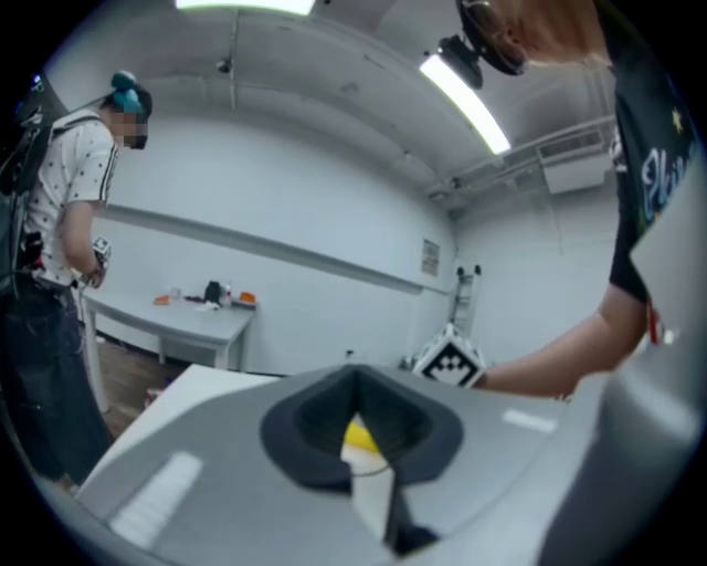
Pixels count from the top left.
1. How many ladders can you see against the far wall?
One
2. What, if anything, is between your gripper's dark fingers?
Something yellow and white shows in the gap between the fingers, but it isn't clear whether they are touching it.
3. More than 0.5 m between the camera and the point at (x=359, y=437)?
No.
4. How far from the camera would you say pixel (x=506, y=325) is? Round it.
Around 1.9 m.
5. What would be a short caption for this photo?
Two people working in a white room
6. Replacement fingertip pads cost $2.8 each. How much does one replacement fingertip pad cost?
One replacement fingertip pad costs $2.8.
